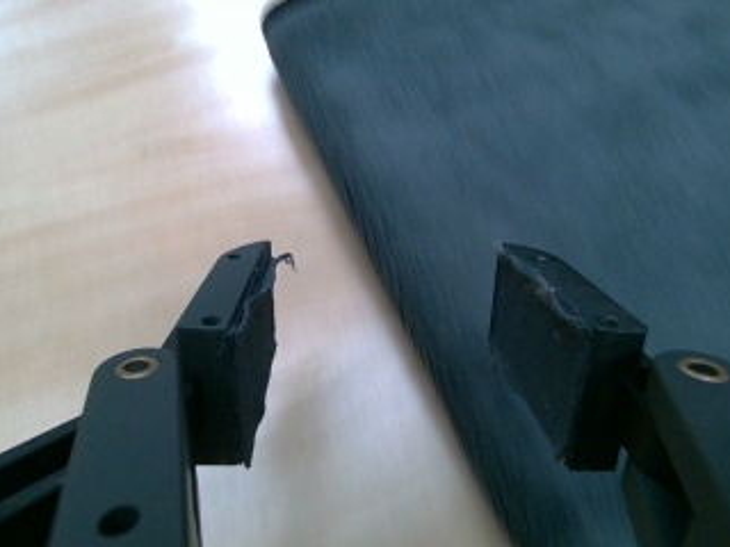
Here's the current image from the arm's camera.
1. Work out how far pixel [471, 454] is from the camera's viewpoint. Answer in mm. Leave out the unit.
114
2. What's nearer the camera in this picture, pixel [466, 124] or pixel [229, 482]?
pixel [229, 482]
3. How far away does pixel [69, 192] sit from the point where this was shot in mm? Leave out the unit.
160
